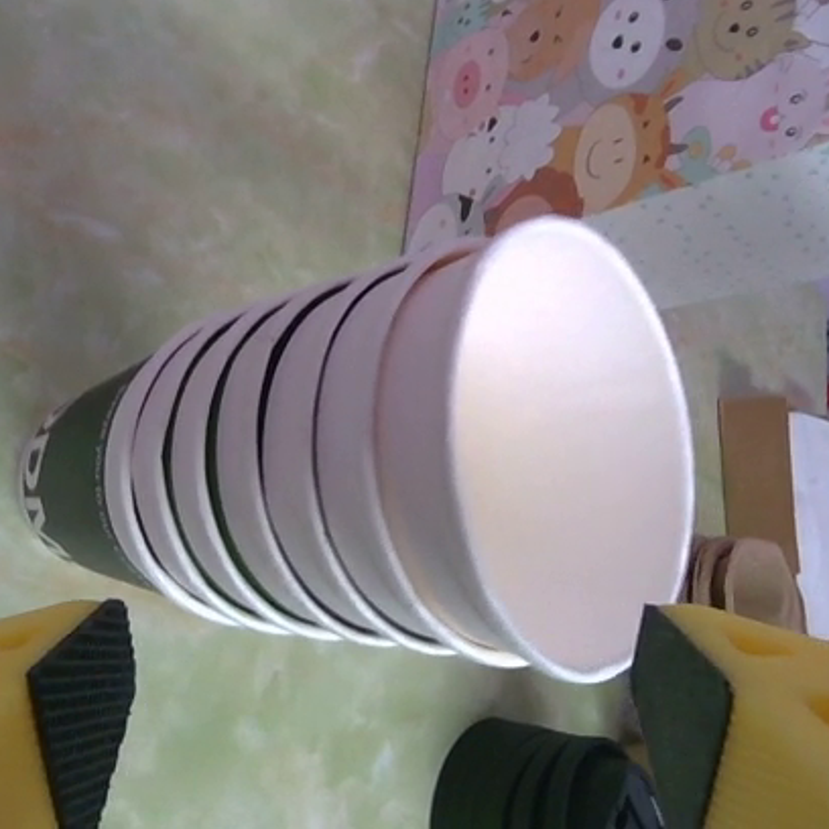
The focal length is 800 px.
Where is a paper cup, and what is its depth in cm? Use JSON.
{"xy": [559, 519], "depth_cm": 17.3}
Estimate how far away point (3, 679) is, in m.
0.069
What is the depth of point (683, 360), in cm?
66.2
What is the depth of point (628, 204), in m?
0.345
